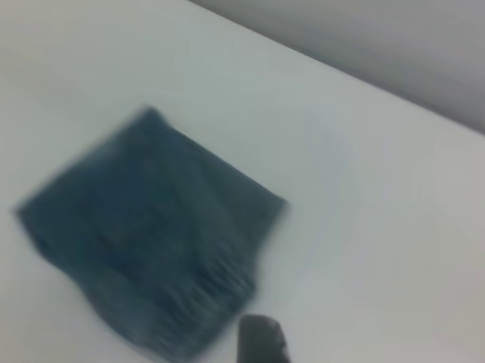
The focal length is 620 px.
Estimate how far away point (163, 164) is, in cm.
72.1
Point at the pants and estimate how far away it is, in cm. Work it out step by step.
Position in the image: (154, 232)
Endpoints: (77, 160), (245, 305)
Apparent span = sqrt((245 - 77)**2 + (305 - 160)**2) = 222 px
Physical span ~ 25.7 cm
Distance from the camera = focal length * physical span / apparent span = 620 * 25.7 / 222 = 71.8 cm
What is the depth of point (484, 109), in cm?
79.4
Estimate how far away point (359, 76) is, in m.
0.87
